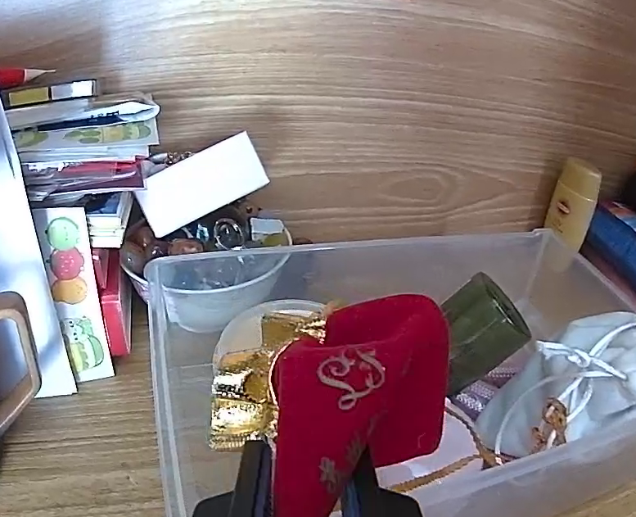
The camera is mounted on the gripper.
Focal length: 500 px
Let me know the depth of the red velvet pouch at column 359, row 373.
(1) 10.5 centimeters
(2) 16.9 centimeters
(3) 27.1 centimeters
(1) 10.5 centimeters
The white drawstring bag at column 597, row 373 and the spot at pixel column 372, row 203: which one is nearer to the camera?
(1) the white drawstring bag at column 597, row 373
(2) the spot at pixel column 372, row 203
(1) the white drawstring bag at column 597, row 373
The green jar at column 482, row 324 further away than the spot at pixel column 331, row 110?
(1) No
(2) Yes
(1) No
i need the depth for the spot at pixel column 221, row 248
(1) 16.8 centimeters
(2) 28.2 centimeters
(2) 28.2 centimeters
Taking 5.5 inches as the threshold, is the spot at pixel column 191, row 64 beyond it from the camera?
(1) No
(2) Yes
(2) Yes
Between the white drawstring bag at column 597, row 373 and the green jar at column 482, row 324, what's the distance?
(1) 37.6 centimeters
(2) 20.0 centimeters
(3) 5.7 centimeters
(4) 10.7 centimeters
(3) 5.7 centimeters
